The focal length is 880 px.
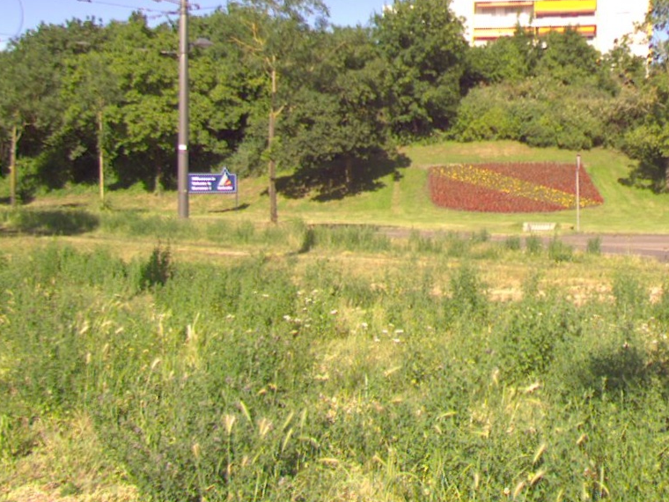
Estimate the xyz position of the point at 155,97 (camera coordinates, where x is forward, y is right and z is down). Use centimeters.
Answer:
(5762, -1114, -954)

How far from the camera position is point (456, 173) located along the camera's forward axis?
49118mm

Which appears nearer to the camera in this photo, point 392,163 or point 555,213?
point 555,213

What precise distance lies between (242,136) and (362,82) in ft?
51.6

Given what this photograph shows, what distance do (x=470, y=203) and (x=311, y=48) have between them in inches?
733

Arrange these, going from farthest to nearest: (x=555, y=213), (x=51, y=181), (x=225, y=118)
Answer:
(x=51, y=181), (x=225, y=118), (x=555, y=213)

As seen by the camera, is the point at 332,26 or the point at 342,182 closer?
the point at 332,26

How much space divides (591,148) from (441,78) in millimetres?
11114

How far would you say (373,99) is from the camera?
145 ft

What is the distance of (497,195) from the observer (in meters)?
45.0

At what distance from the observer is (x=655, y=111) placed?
44.1 meters

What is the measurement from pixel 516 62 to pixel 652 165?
1349 cm

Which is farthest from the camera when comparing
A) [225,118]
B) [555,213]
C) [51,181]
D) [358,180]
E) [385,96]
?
[51,181]

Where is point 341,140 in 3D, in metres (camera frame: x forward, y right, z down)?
(43.70, 0.37, -5.32)

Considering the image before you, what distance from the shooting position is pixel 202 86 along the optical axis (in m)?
55.7

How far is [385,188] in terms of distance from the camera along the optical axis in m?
48.5

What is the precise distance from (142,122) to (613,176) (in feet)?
90.3

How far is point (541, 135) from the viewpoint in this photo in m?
51.3

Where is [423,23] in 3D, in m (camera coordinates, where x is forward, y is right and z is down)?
(51.24, 5.29, -13.12)

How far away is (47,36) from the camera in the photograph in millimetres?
62884

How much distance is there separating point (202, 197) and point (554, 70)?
26.1 metres

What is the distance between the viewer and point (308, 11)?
79.3 feet

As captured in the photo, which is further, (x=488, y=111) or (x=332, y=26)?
(x=488, y=111)
